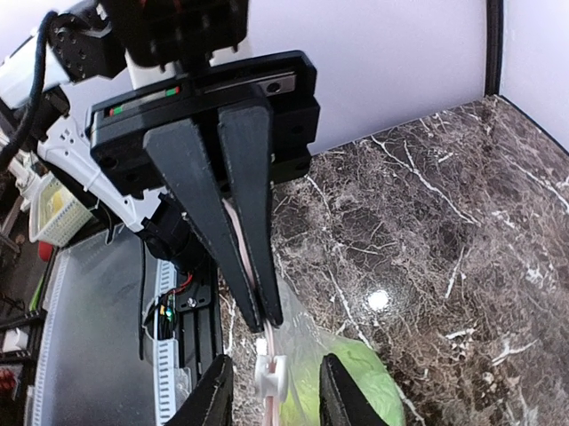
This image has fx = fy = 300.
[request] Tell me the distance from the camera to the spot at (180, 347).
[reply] Estimated at 43.3 centimeters.
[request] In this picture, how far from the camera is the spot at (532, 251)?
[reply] That's 33.2 centimeters.
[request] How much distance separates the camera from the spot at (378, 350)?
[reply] Depth: 34.5 centimeters.
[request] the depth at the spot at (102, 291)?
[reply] 56.5 centimeters or so.
